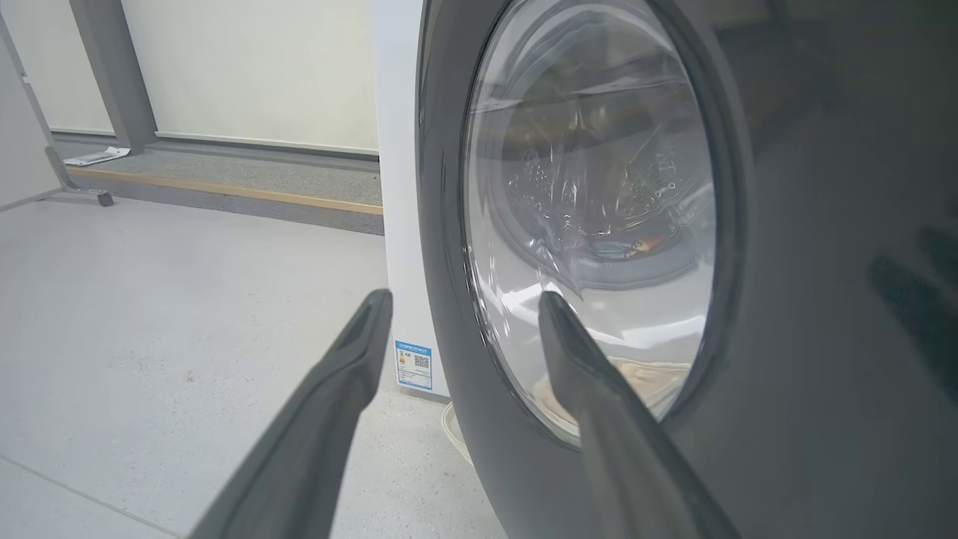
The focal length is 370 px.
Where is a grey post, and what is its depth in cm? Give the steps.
Location: (113, 75)
Edges: (95, 80), (138, 66)
Span in pixels = √((138 - 95)² + (80 - 66)²) = 45 px
True span ≈ 16.3 cm
Depth = focal length × true span / span in pixels = 370 × 16.3 / 45 = 134.0 cm
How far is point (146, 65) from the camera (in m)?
1.399
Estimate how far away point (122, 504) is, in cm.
53.5
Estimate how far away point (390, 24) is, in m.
0.402
